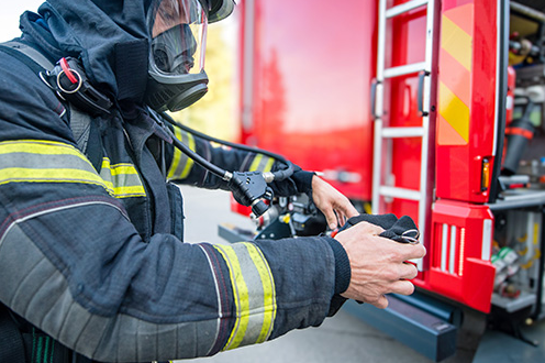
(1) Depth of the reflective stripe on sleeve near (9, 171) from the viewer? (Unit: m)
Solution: 0.623 m.
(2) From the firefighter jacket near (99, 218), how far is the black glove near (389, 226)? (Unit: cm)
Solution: 48.8 cm.
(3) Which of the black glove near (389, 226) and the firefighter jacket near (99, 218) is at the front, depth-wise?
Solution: The firefighter jacket.
